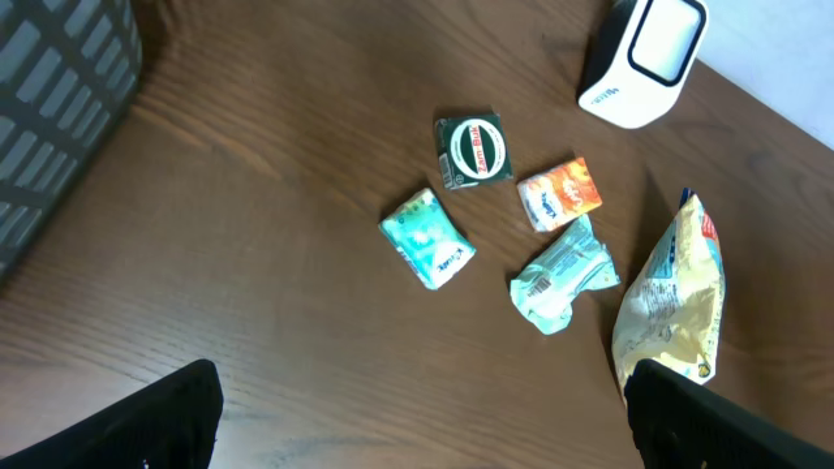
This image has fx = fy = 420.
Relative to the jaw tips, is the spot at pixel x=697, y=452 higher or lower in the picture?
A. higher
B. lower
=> B
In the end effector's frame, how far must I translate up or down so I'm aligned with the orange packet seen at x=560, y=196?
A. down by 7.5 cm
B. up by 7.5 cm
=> A
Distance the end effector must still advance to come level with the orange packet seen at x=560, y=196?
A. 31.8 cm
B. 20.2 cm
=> A
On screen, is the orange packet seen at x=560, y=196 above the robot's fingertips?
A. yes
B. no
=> A
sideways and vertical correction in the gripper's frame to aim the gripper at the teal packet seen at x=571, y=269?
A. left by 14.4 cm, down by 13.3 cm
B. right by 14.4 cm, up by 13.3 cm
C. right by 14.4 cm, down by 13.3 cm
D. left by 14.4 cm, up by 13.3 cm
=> C
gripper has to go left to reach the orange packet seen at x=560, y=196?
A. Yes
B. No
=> B
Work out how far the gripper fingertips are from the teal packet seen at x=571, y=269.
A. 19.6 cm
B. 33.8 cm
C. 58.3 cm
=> B
